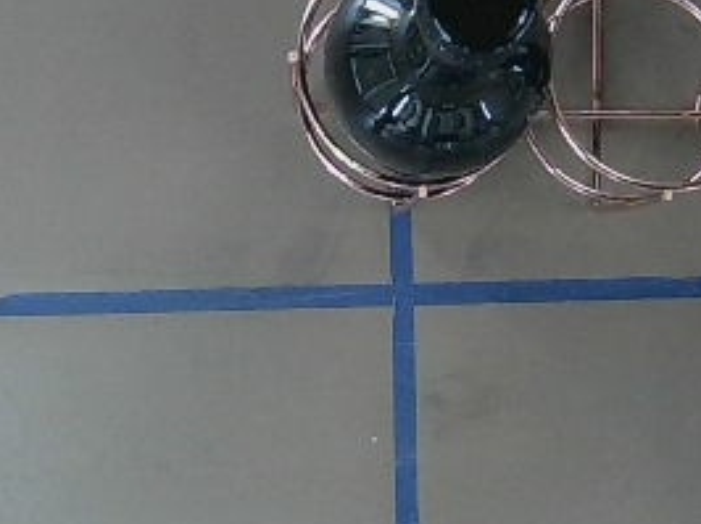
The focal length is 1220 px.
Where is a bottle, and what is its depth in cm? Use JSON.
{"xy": [473, 59], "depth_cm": 29.1}
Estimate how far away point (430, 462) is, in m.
0.54
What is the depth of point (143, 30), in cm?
53.4
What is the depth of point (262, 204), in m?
0.54
